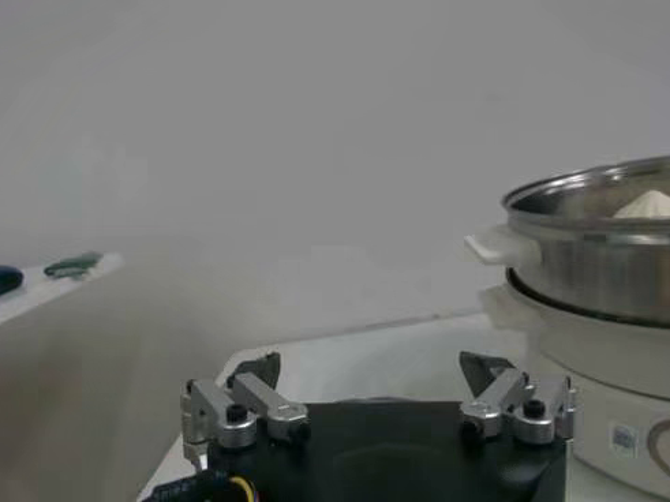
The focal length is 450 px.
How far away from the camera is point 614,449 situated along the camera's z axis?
13.20 inches

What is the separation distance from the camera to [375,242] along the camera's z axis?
704 millimetres

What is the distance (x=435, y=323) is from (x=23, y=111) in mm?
700

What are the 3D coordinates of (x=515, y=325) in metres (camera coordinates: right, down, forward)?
(0.154, 0.063, 0.376)

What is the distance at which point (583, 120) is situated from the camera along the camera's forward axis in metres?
0.639

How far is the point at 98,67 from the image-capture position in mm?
653

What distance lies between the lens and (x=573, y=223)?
1.014ft

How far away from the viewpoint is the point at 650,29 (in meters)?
0.603

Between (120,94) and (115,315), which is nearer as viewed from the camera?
(120,94)

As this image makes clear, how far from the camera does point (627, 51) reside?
612mm

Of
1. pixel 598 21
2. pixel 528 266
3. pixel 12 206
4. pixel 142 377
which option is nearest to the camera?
pixel 528 266

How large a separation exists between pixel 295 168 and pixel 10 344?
1.916 ft

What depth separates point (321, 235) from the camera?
27.76 inches

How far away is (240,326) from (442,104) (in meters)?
0.474

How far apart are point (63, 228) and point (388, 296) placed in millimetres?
529

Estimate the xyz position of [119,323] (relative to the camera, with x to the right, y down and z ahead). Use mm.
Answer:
(-363, 123, 761)

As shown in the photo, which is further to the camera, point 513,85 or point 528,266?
point 513,85

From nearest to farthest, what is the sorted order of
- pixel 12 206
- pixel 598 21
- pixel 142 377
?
pixel 598 21
pixel 12 206
pixel 142 377

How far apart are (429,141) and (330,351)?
348 millimetres

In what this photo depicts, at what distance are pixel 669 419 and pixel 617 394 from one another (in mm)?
33

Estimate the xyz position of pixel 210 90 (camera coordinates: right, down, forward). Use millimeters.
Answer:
(-180, -232, 655)

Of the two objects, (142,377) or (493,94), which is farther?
(142,377)

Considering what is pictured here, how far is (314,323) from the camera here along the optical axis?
74.7 centimetres
